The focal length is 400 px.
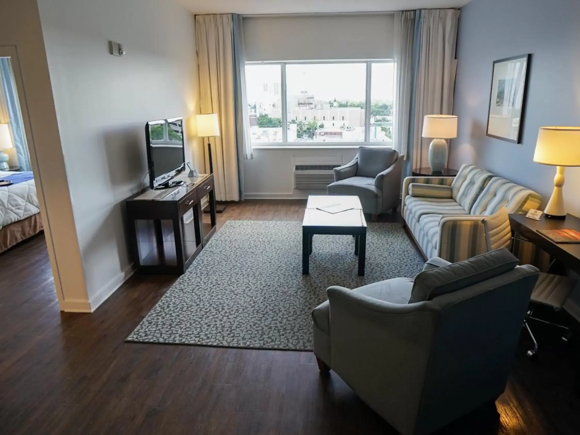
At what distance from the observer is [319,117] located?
608 centimetres

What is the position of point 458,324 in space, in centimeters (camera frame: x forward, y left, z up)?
(155, -66, -42)

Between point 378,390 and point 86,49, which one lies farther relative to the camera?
point 86,49

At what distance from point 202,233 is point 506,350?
3.28m

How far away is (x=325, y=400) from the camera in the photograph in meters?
2.08

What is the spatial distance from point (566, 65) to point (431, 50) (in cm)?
264

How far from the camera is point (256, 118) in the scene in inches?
242

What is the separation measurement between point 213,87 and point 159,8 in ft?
4.59

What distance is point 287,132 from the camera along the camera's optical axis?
6.16 meters

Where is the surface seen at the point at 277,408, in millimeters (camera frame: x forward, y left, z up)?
(2043, 62, -972)

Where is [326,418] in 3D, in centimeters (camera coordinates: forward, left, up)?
(196, -18, -99)

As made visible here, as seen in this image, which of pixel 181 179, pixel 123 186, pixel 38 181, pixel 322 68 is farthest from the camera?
pixel 322 68

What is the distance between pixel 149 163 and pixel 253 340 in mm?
1952

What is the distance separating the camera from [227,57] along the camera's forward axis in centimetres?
557

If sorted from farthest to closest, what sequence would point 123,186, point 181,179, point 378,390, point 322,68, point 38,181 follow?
point 322,68 > point 181,179 > point 123,186 > point 38,181 > point 378,390

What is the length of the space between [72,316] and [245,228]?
228cm

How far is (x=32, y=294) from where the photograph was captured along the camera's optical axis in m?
3.39

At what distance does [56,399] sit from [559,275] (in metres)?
3.05

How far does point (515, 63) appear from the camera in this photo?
3.61 meters

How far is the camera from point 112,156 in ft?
11.3

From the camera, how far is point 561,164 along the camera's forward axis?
243 centimetres

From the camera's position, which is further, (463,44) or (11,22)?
(463,44)

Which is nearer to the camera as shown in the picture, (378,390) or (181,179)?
(378,390)
